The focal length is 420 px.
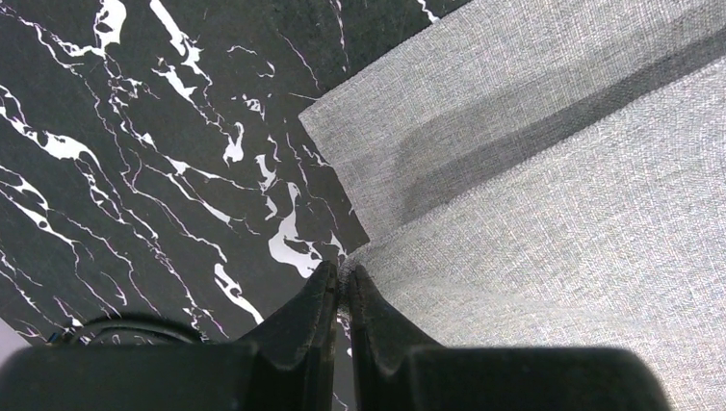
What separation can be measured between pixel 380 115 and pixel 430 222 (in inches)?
2.02

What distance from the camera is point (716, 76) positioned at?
0.490ft

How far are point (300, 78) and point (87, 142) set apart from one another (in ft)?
0.419

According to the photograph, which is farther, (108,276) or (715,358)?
(108,276)

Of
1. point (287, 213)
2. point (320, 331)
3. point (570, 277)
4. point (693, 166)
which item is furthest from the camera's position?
point (287, 213)

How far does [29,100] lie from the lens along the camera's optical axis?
211 millimetres

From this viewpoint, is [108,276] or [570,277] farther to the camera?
[108,276]

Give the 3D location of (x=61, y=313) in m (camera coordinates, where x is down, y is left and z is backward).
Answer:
(0.078, 0.218, -0.287)

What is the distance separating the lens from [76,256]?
257mm

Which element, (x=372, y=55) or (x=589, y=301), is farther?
(x=589, y=301)

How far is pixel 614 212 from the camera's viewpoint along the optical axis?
17.2 centimetres

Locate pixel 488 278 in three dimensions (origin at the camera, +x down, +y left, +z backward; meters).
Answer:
(0.034, -0.058, -0.193)

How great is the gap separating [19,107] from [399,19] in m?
0.204

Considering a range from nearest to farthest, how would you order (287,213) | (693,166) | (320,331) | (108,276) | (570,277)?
(320,331), (693,166), (570,277), (287,213), (108,276)

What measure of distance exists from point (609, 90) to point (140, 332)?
0.292 meters

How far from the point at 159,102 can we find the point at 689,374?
28.8cm

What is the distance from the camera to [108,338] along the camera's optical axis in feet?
0.928

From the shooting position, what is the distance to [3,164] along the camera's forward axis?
0.770 ft

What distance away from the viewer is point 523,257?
186 mm

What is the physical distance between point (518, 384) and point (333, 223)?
0.180m

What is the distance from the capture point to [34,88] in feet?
0.682

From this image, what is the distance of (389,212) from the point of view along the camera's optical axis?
0.654 feet

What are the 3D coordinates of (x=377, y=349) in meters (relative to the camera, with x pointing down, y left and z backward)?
(0.025, -0.003, -0.072)
